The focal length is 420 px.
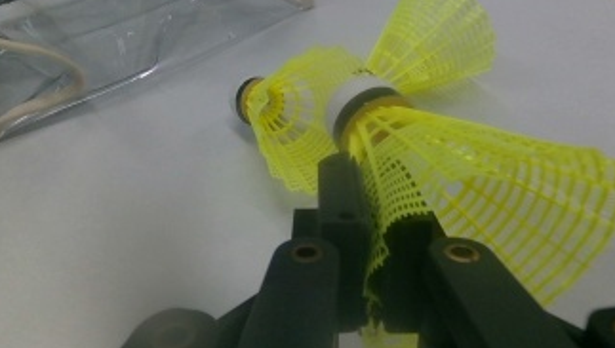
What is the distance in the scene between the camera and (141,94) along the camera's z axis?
10.68 inches

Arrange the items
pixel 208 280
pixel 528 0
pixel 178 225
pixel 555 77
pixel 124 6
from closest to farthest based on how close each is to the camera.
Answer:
pixel 208 280, pixel 178 225, pixel 555 77, pixel 528 0, pixel 124 6

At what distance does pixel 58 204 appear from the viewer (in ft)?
0.693

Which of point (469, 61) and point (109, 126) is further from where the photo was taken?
point (109, 126)

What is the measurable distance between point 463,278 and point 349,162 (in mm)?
44

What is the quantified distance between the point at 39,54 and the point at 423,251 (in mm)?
246

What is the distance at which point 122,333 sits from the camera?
158 millimetres

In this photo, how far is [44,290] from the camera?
0.177 m

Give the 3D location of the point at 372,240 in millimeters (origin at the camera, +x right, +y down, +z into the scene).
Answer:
(12, 13, 79)

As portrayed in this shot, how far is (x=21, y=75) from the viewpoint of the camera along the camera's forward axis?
305 millimetres

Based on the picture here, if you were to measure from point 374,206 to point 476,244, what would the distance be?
0.83 inches

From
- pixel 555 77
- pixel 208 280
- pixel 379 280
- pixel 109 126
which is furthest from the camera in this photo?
pixel 109 126

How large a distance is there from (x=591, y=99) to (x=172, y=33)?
0.945 feet

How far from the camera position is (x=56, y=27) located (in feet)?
1.195

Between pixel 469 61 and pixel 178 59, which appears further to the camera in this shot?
pixel 178 59

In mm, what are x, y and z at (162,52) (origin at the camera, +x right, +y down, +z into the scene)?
(-106, -90, 305)

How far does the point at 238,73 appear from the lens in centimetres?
27.2

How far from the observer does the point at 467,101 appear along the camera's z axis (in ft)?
0.727

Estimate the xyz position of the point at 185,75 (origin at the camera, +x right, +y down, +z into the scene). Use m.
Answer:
(-0.082, -0.067, 0.280)

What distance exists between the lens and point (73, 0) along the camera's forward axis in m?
0.402

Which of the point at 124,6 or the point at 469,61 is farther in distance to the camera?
the point at 124,6

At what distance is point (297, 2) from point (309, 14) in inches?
0.71

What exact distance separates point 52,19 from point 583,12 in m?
0.432
